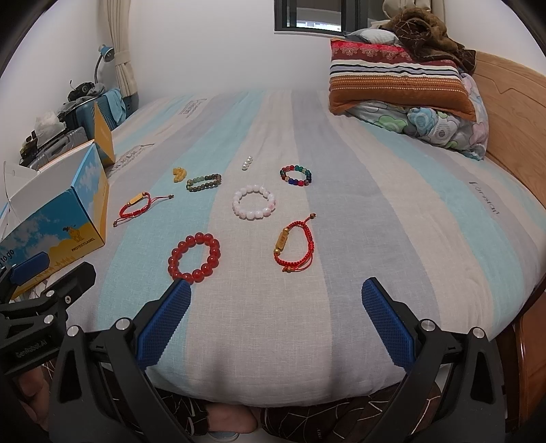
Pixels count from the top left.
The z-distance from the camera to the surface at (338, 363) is 16 cm.
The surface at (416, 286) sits 21 cm from the camera.
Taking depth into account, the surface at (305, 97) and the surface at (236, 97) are 37 cm apart.
